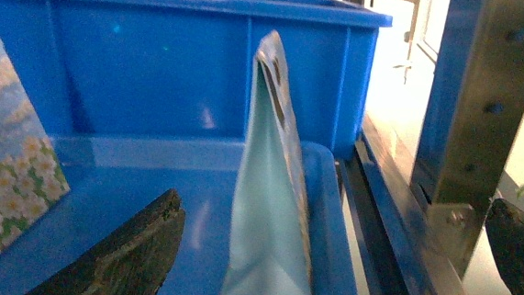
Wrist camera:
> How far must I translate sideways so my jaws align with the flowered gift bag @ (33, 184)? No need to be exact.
Estimate: 0.23 m to the left.
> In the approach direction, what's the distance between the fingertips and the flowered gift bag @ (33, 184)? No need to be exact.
Approx. 0.15 m.
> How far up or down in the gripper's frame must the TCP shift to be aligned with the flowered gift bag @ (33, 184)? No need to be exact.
Move the gripper 0.12 m down.
